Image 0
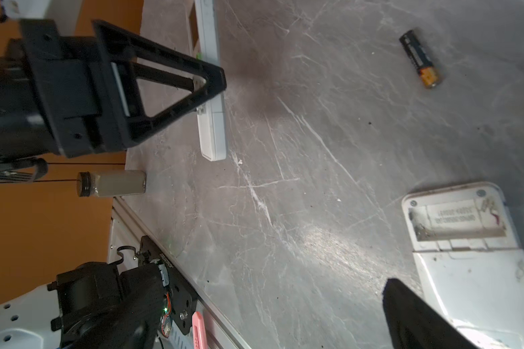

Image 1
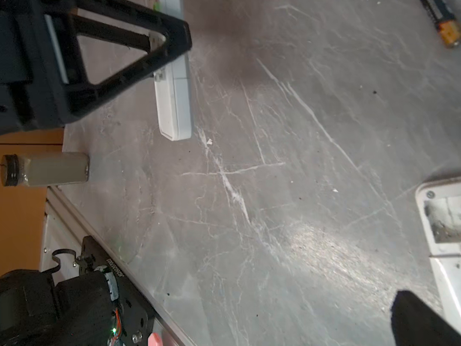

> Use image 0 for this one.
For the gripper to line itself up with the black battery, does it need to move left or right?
Right.
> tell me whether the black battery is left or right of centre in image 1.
Right.
